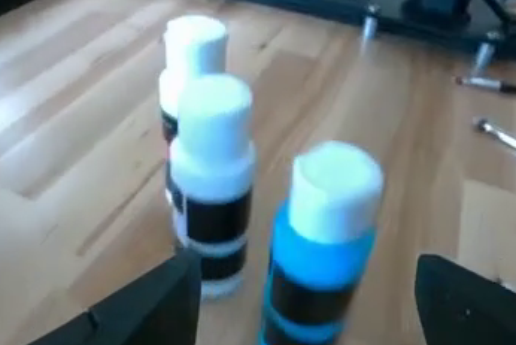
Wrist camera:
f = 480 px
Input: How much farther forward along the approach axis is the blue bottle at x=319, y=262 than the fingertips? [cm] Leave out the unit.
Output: 3.9
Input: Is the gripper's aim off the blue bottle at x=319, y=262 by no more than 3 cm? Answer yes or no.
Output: Yes
